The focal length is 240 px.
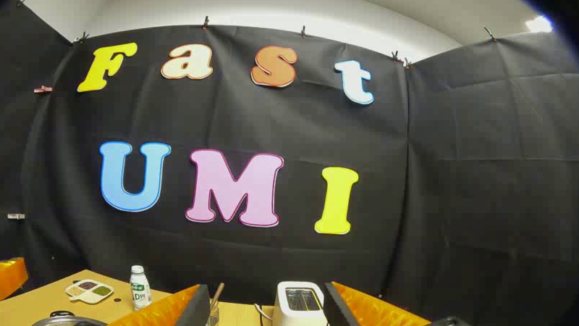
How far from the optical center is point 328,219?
0.98m

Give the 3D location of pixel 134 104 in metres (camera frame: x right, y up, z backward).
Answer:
(-0.704, 0.329, -0.875)

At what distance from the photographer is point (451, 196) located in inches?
33.63

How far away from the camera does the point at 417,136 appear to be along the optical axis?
1.11 metres

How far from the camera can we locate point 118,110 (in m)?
0.84

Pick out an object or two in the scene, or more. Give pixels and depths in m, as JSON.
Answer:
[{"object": "small dish", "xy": [90, 290], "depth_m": 0.461}]

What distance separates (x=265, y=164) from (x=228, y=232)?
1.168 ft

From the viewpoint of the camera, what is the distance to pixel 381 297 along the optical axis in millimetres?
958

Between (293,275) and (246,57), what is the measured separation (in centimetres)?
119.0

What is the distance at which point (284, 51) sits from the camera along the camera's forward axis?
43.64 inches

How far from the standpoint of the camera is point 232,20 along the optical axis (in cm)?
116.0

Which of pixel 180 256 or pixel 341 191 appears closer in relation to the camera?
pixel 180 256

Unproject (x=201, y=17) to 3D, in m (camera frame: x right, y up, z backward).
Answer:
(-0.498, 1.035, -1.092)

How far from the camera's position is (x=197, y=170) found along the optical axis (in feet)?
2.99

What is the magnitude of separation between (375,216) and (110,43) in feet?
5.75

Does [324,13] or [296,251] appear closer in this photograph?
[296,251]

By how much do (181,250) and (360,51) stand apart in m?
1.52

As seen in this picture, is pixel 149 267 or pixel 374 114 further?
pixel 374 114
